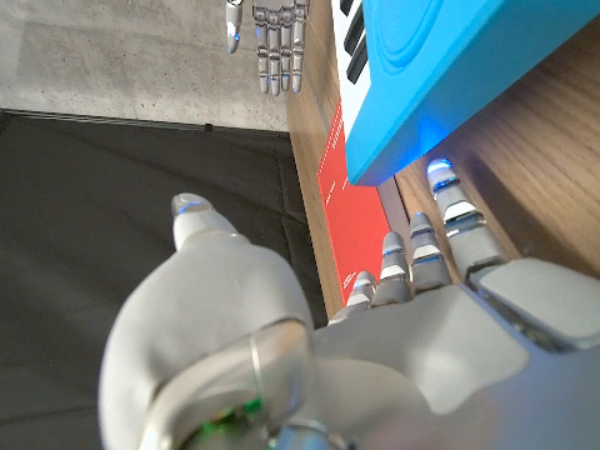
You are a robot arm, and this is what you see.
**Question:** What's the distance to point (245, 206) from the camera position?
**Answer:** 78.1 cm

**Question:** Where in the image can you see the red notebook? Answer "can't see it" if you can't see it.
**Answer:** (345, 219)

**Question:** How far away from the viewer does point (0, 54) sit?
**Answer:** 85.9 cm

